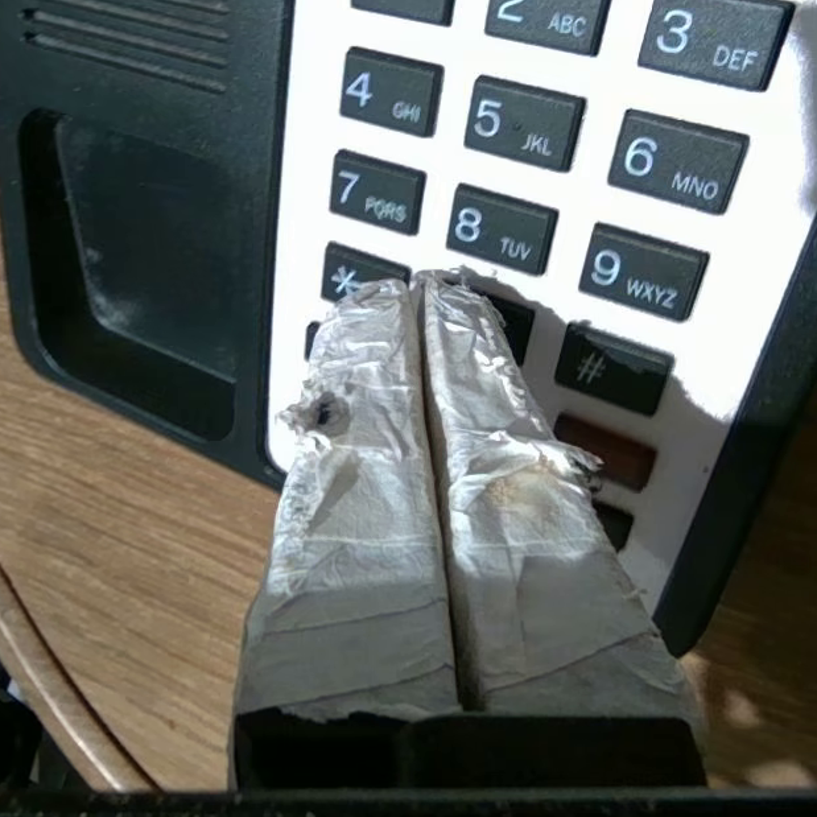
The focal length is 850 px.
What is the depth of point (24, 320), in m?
0.182
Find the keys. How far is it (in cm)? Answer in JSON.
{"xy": [524, 127], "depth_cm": 10.8}
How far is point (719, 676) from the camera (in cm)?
16.0
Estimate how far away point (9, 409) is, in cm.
24.6
